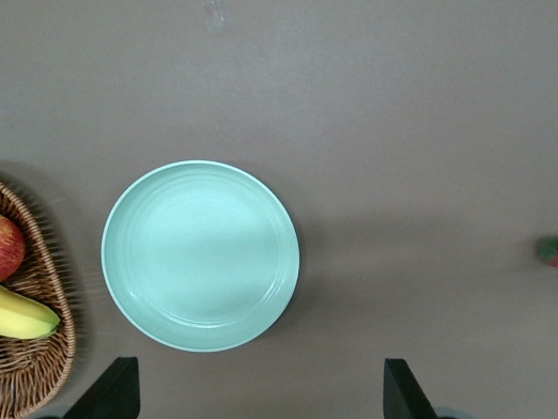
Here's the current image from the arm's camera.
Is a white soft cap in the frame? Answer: no
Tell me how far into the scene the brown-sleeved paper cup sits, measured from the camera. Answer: This photo doesn't show any brown-sleeved paper cup.
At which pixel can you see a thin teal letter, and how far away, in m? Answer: I don't see any thin teal letter in this image.
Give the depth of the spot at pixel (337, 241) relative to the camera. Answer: Approximately 0.435 metres.
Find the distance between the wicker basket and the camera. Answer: The depth is 0.449 metres.
